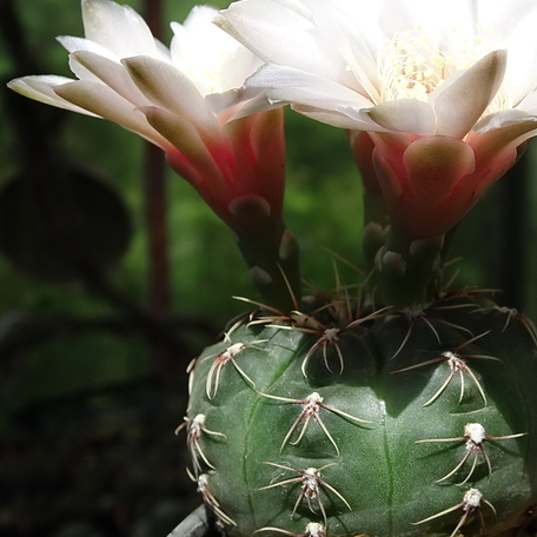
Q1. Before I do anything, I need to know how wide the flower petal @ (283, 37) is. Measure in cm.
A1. 0.7 cm.

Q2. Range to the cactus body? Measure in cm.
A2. 16.1 cm.

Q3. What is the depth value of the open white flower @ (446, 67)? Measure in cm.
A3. 16.9 cm.

